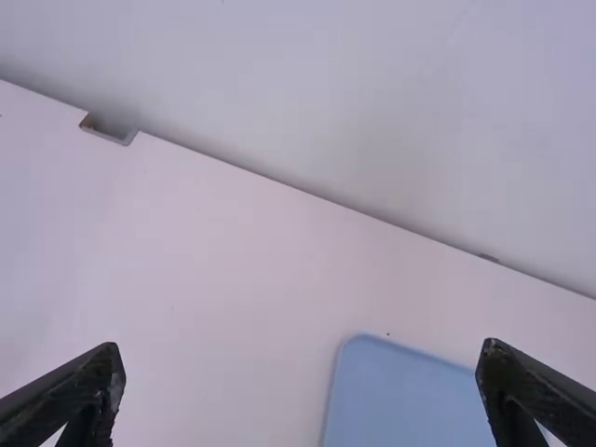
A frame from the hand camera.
State the gripper-frame displacement from the fingertips to the blue tray at (396, 396). Round it. -> Right: 4 inches; down: 11 inches; forward: 8 inches.
